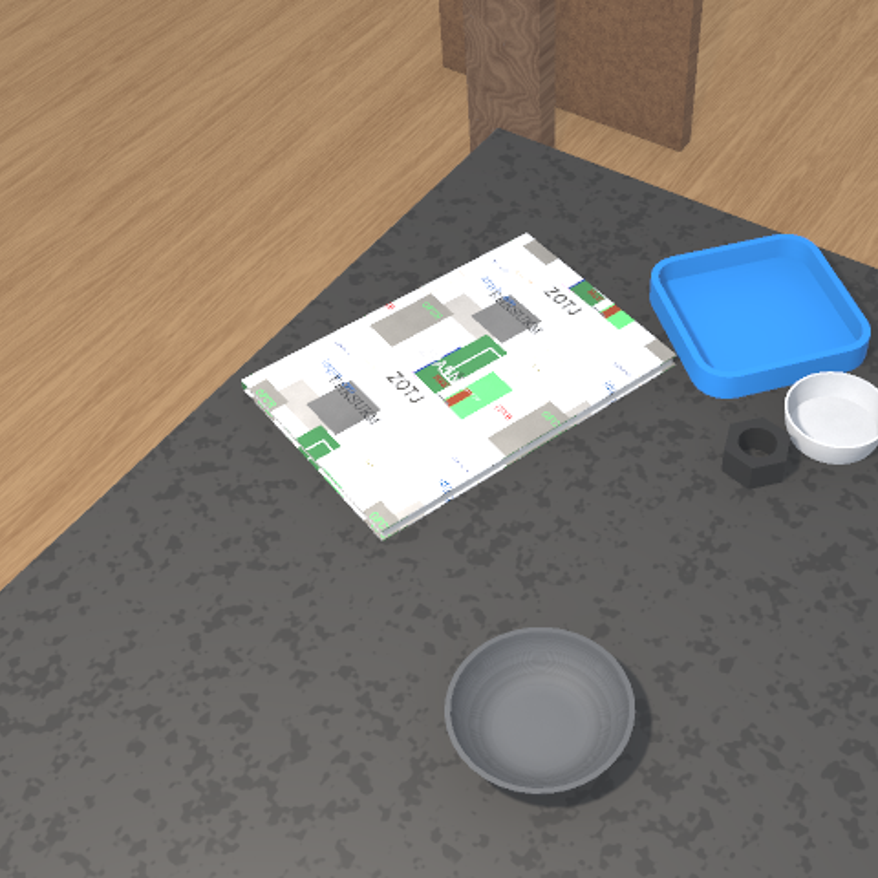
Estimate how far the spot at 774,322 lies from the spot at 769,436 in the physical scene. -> 11.9 cm.
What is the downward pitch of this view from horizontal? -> 48 deg.
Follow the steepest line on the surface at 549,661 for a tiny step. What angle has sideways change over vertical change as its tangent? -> 48 deg.
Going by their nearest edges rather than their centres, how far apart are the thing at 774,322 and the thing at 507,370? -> 0.5 cm.
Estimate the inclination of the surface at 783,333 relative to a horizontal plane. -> 0 deg.
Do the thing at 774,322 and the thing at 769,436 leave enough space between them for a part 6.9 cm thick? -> No.
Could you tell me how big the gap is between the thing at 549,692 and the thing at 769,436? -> 16.2 cm.
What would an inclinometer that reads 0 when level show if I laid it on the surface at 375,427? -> 0 deg.
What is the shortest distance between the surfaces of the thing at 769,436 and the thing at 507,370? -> 7.4 cm.
